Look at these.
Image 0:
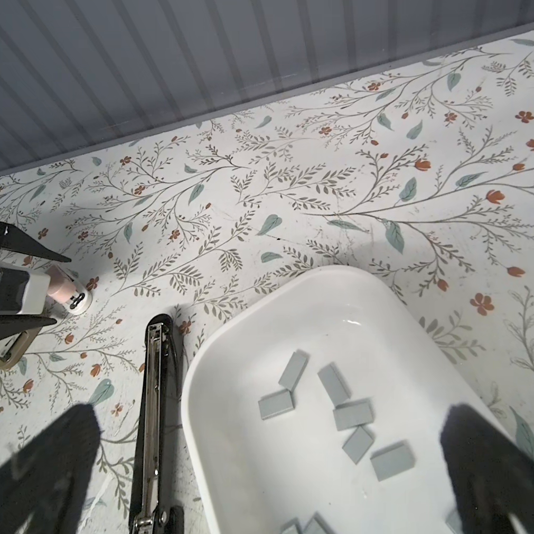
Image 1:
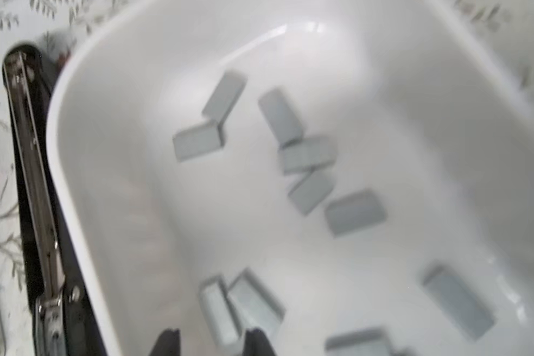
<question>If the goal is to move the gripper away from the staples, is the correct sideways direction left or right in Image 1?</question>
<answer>left</answer>
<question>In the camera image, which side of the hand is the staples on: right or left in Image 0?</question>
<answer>right</answer>
